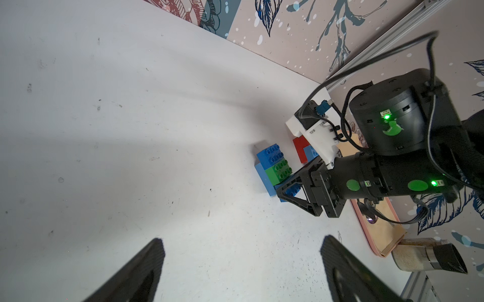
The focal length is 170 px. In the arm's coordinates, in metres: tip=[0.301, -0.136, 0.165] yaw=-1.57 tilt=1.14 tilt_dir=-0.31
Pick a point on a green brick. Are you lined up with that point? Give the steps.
Green brick: at (279, 171)
Going straight down, the gripper lands at: (169, 255)
Gap right in the picture ≈ 0.160 m
Gap up in the picture ≈ 0.128 m
Picture right, in the arm's axes = (cos(yaw), sin(yaw)) = (cos(-1.57), sin(-1.57)) = (0.001, -1.000)
Picture up, in the arm's axes = (-sin(yaw), cos(yaw)) = (1.000, 0.001)
Move = gap right × picture right + gap up × picture up = 0.160 × (0.001, -1.000) + 0.128 × (1.000, 0.001) = (0.128, -0.160) m
Goal = tip + move = (0.301, -0.136) + (0.128, -0.160) = (0.429, -0.296) m
Length of the move = √(0.128² + (-0.160)²) = 0.205 m
Lined up (within 0.02 m)? 0.205 ≥ 0.02, so no
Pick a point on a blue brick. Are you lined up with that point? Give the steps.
Blue brick: at (271, 154)
Going straight down, the gripper lands at: (169, 255)
Gap right in the picture ≈ 0.143 m
Gap up in the picture ≈ 0.157 m
Picture right, in the arm's axes = (cos(yaw), sin(yaw)) = (cos(-1.57), sin(-1.57)) = (0.001, -1.000)
Picture up, in the arm's axes = (-sin(yaw), cos(yaw)) = (1.000, 0.001)
Move = gap right × picture right + gap up × picture up = 0.143 × (0.001, -1.000) + 0.157 × (1.000, 0.001) = (0.157, -0.143) m
Goal = tip + move = (0.301, -0.136) + (0.157, -0.143) = (0.458, -0.279) m
Length of the move = √(0.157² + (-0.143)²) = 0.212 m
Lined up (within 0.02 m)? 0.212 ≥ 0.02, so no
